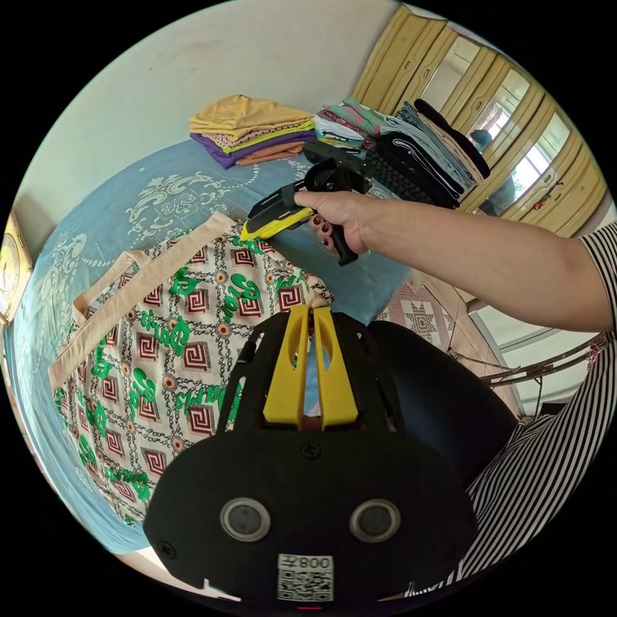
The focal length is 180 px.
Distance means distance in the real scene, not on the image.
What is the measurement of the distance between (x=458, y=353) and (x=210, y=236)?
1.67 meters

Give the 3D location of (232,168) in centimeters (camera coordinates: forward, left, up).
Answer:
(37.8, 21.6, 40.3)

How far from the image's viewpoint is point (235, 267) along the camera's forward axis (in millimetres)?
256

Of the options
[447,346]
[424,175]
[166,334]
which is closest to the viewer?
[166,334]

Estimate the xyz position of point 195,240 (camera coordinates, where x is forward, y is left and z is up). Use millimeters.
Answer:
(254, 195, 122)

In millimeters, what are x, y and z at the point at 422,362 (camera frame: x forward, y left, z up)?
(246, -177, -78)

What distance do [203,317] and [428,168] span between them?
0.81m

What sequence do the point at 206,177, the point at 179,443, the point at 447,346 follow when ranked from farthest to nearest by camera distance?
the point at 447,346 > the point at 206,177 > the point at 179,443

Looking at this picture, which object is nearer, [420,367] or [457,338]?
[420,367]

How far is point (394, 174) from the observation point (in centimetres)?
50.8

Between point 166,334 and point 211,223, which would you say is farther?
point 211,223

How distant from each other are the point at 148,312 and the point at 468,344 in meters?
1.96

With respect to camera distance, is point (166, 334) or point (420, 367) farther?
point (420, 367)

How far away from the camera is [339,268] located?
1.039 feet

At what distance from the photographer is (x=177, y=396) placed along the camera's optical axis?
17.2 cm

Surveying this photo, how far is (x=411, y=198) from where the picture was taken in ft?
1.76

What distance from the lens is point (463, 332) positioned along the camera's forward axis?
1246mm

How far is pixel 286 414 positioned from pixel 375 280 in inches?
12.41

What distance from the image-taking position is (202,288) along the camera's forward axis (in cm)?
23.2

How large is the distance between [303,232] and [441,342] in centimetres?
129.9

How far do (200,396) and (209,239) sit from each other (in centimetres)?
24.3

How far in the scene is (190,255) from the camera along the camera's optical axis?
0.803 ft

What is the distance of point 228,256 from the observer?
0.26 metres
